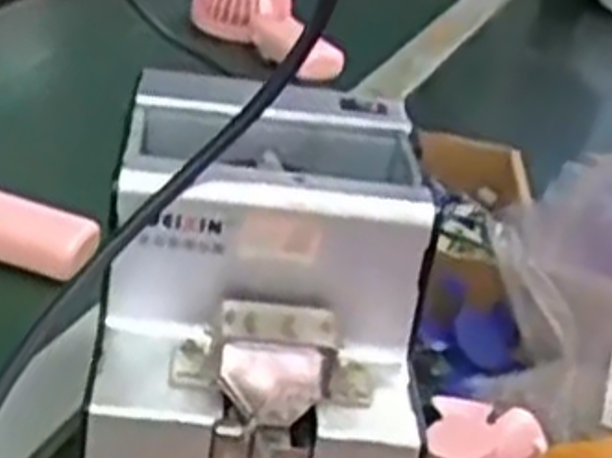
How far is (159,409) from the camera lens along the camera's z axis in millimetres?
468

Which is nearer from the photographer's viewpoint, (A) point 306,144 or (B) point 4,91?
(A) point 306,144

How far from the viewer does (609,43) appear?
1238 mm

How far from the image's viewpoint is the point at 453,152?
2.538ft

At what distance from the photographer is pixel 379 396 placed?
1.592 feet

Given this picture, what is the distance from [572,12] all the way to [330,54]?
337 mm

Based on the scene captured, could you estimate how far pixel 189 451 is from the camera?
46.9 cm

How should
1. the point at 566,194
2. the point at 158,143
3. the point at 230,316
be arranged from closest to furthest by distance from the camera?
1. the point at 230,316
2. the point at 158,143
3. the point at 566,194

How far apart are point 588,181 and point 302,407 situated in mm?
203

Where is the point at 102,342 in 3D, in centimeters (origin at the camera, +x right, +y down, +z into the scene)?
(-8.0, 4.5, 50.2)

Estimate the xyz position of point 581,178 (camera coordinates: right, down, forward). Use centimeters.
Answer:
(12.7, -2.3, 60.4)

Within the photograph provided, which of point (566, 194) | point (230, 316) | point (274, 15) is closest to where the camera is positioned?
point (230, 316)

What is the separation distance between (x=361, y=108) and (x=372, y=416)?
156 mm

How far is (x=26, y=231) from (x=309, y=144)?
20.7cm

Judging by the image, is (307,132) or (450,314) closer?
(307,132)

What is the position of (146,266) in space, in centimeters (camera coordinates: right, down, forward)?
(-6.2, 1.5, 50.1)

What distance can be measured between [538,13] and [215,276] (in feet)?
2.672

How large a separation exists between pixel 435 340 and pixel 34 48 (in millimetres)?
1194

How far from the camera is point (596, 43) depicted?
3.965 feet

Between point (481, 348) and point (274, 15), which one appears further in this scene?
point (274, 15)

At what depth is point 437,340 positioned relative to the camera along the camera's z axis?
2.063 ft

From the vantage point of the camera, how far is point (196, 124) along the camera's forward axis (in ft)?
1.809

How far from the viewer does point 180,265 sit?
19.59 inches
